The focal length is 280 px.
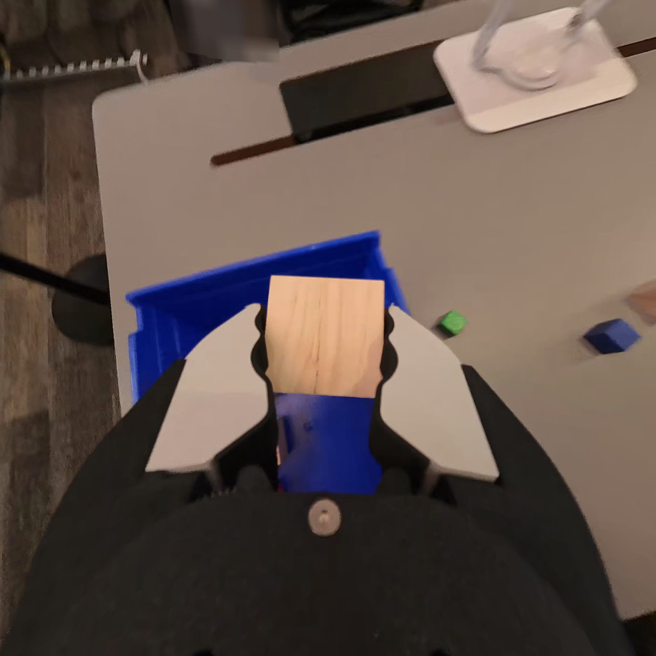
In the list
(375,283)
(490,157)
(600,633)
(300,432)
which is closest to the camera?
(600,633)

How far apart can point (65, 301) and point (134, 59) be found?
1.295m

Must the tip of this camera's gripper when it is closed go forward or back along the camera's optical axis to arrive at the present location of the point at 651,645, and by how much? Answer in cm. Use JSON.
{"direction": "forward", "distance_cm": 13.2}

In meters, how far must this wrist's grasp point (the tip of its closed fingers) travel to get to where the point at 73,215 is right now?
1.655

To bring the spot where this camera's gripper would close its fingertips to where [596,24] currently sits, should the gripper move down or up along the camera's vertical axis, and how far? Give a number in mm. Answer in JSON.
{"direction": "up", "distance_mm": 421}

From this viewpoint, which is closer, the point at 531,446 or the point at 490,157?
the point at 531,446

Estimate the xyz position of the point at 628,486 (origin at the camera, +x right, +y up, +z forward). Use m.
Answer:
(0.289, -0.152, 0.265)

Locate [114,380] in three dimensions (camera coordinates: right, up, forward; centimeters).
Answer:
(-83.0, -20.2, 106.8)

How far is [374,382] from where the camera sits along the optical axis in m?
0.116

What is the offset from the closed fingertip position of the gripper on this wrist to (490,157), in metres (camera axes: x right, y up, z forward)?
(0.208, 0.208, 0.208)

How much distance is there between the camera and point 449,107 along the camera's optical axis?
0.372m

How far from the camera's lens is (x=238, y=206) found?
35.4 cm

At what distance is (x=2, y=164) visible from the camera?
52.05 inches

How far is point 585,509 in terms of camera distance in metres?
0.262

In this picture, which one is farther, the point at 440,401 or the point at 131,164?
the point at 131,164

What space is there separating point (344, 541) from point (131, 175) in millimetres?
487

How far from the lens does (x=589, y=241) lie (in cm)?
32.1

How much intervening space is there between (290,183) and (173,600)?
39.2 centimetres

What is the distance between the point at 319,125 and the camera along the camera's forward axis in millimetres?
375

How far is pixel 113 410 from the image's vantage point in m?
1.042

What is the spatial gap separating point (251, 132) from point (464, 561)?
0.472 m

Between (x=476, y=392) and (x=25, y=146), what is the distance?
2166 mm

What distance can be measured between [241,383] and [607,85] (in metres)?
0.588

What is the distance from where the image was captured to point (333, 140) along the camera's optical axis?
14.52 inches

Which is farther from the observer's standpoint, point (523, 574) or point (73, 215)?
point (73, 215)

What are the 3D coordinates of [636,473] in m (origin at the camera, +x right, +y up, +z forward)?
(0.299, -0.141, 0.267)

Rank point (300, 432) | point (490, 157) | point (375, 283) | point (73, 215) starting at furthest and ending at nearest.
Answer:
point (73, 215) > point (490, 157) > point (300, 432) > point (375, 283)
